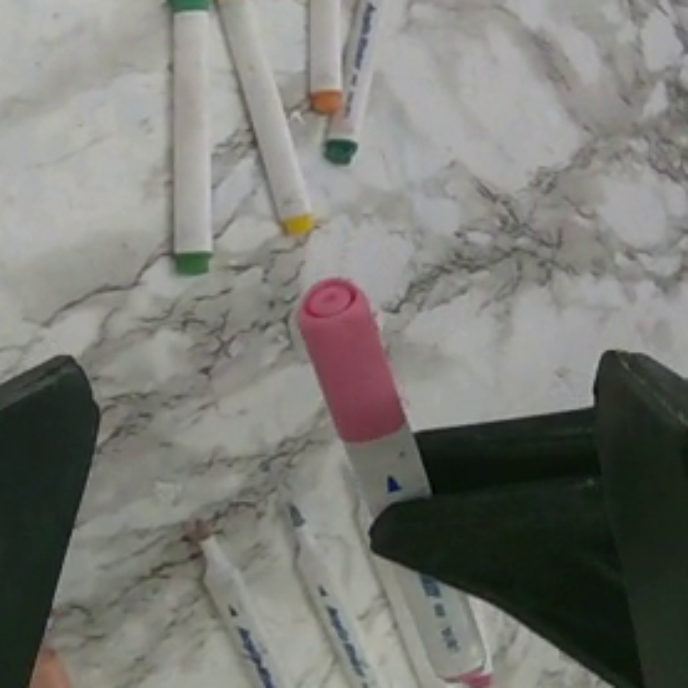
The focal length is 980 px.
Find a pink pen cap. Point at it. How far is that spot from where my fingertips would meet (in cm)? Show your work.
Where the fingertips would meet: at (341, 375), depth: about 14.9 cm
Pink pen cap: at (339, 326), depth: about 16.1 cm
Forward = object depth - fingertip depth = 16.1 - 14.9 = 1.2 cm
Right of the fingertips: about -0.1 cm
Down from the fingertips: about -0.7 cm
Distance = sqrt(forward^2 + right^2 + down^2) = sqrt(1.2^2 + (-0.1)^2 + (-0.7)^2) = 1.4 cm
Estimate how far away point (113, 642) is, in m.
0.304
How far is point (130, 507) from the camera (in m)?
0.314
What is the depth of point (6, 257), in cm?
29.3
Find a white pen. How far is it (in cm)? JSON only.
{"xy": [361, 674], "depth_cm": 36.9}
